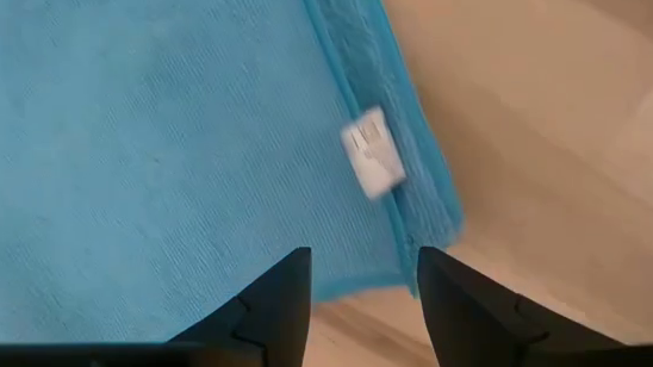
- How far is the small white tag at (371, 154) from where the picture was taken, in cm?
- 14 centimeters.
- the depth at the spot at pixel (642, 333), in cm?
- 13 centimeters.
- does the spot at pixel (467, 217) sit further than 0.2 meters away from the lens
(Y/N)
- N.
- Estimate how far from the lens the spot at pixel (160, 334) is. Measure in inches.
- 7 inches.
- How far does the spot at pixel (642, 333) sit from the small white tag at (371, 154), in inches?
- 5 inches.
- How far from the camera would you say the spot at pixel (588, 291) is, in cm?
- 13 centimeters.
